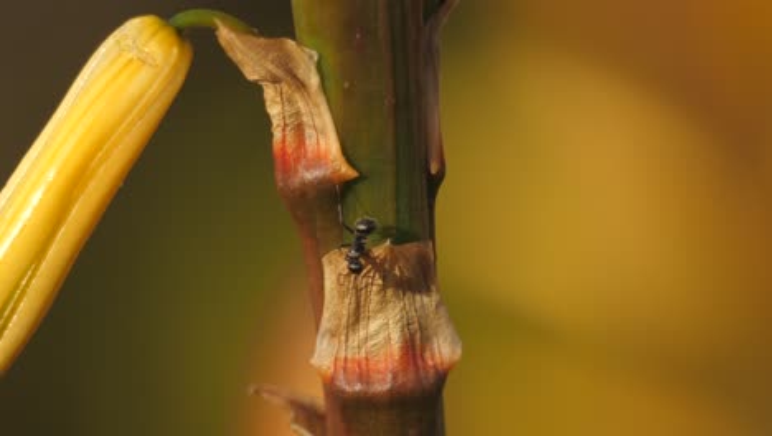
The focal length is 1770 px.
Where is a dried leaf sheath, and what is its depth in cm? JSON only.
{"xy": [292, 109], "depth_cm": 15.7}
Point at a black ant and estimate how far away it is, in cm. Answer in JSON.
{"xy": [360, 243], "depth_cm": 15.5}
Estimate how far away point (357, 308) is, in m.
0.157
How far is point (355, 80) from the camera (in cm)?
15.5
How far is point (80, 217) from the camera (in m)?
0.164
